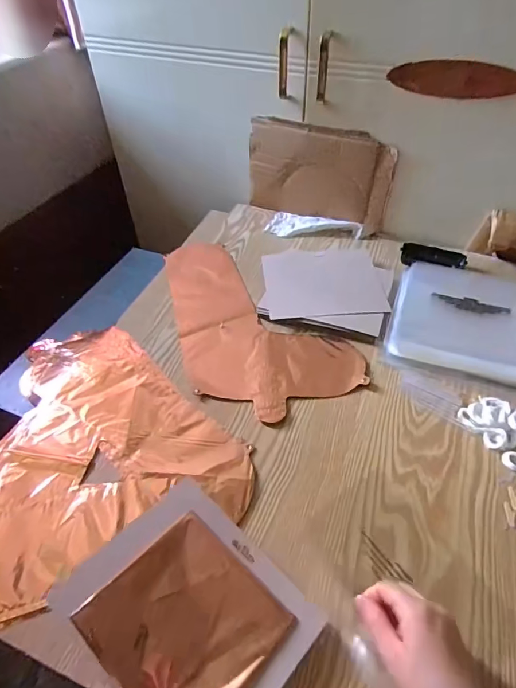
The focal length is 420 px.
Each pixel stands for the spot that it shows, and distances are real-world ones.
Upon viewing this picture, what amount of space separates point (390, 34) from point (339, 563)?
740 mm

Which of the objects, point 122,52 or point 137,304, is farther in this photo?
point 122,52

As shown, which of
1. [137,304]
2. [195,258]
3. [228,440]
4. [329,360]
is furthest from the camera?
[195,258]

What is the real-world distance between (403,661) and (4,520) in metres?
0.43

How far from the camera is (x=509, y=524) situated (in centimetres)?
47.1

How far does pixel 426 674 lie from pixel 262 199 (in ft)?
2.76

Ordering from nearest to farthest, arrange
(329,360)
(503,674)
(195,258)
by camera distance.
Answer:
(503,674), (329,360), (195,258)

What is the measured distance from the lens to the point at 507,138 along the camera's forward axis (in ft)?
2.23

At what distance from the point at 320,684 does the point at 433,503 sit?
0.22 metres

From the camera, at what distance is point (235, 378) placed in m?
0.61

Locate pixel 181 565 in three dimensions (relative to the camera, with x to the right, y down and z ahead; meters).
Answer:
(-0.072, 0.208, 0.399)

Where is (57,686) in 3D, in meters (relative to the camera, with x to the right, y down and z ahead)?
(-0.202, 0.345, 0.428)

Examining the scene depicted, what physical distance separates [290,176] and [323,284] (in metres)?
0.28

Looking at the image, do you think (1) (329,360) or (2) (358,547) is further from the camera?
(1) (329,360)

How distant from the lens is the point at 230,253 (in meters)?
0.82

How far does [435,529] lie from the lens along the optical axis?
18.32 inches

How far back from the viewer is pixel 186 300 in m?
0.73

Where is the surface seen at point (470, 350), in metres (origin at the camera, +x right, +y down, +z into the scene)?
(0.316, 0.010, 0.631)

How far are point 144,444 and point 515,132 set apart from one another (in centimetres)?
73.3

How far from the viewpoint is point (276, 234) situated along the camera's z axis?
86.6cm

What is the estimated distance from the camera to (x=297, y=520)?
0.48 metres

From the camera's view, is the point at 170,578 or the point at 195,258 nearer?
the point at 170,578

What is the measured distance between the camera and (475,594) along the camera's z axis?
422 millimetres
